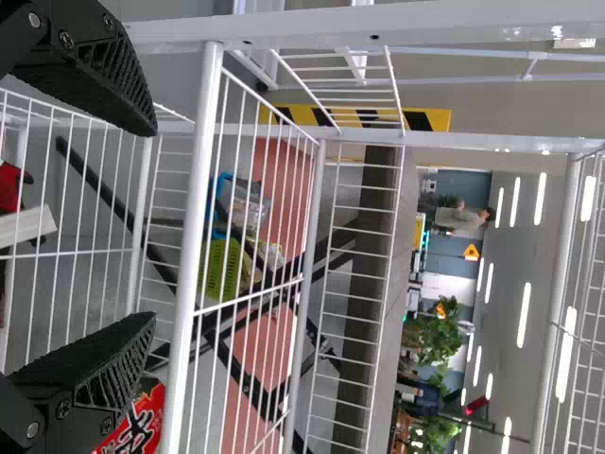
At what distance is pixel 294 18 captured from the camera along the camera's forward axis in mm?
204

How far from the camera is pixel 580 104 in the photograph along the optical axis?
47.93 inches

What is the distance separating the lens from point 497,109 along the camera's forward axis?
131.0 cm

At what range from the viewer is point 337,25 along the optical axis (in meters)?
0.195

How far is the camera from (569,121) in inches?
48.38

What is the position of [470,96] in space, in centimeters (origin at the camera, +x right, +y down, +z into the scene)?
(61.4, -46.4, 134.5)

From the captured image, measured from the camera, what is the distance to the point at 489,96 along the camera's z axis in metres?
1.321

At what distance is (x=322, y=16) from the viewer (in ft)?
0.650

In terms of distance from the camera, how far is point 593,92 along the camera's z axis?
1.207 m

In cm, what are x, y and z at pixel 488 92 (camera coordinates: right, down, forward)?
(66.9, -47.1, 132.3)

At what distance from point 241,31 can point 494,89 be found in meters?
1.367

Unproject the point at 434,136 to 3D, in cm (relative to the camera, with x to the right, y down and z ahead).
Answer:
(15.2, -9.9, 42.3)

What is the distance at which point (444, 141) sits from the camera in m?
0.419
